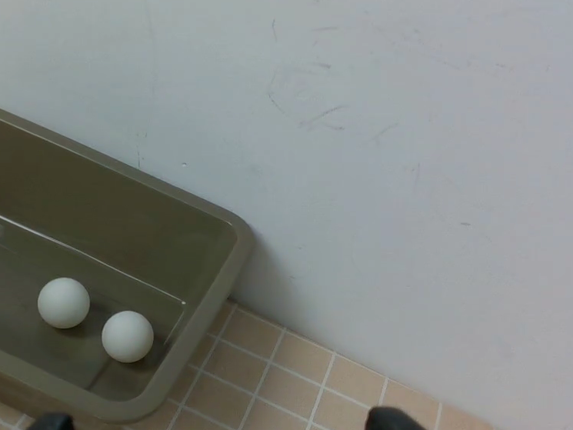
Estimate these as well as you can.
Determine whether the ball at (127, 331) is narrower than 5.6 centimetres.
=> Yes.
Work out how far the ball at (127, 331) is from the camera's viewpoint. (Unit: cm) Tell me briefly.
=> The z-distance from the camera to the ball at (127, 331) is 53.5 centimetres.
